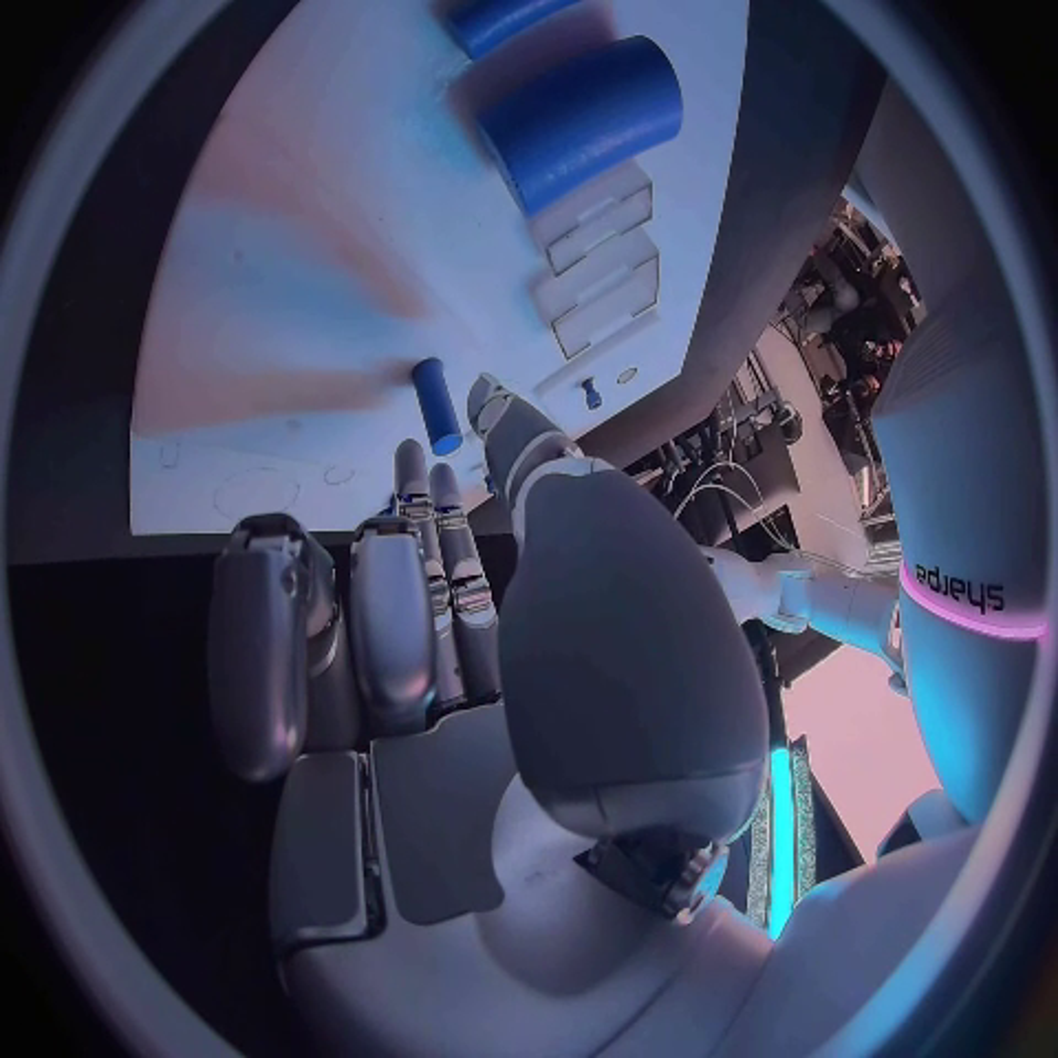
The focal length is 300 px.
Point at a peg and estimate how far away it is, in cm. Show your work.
Pixel: (435, 402)
Edge pixels: (423, 359), (449, 453)
Size in pixels = sqrt((449 - 423)**2 + (453 - 359)**2) = 98 px
Actual size ~ 4.3 cm
Distance = focal length * actual size / size in pixels = 300 * 4.3 / 98 = 13.2 cm
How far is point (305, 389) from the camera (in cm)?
12.0
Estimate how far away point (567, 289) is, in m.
0.13
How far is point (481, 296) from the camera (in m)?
0.13
